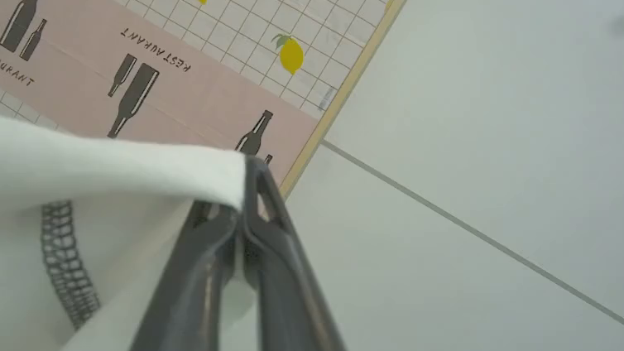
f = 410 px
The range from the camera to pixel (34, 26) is 77.2 centimeters.
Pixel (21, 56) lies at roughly 77.7 centimeters from the camera.
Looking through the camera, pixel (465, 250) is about 111.7 centimeters away.
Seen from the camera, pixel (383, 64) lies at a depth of 103.8 centimeters.
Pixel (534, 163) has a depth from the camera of 110.5 centimeters.
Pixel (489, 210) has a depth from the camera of 111.1 centimeters.
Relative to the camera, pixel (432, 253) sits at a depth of 110.8 centimeters.
